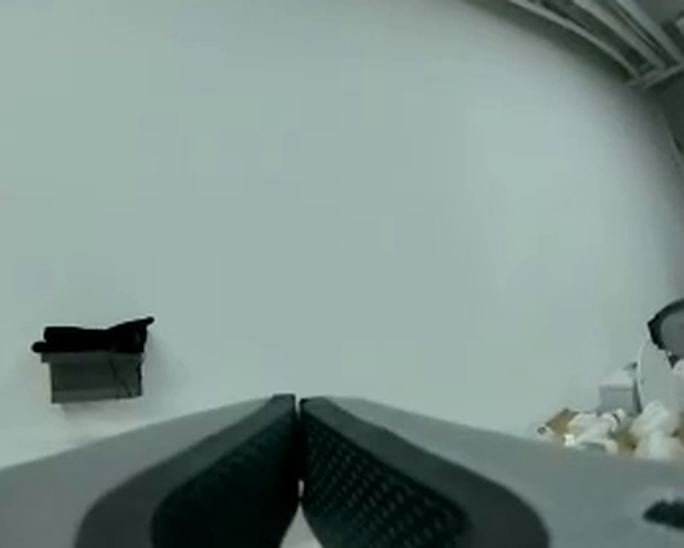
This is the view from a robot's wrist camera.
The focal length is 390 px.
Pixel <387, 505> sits 8.1 centimetres from the camera.
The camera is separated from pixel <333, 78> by 110.3 centimetres.
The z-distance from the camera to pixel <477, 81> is 151.2 centimetres.
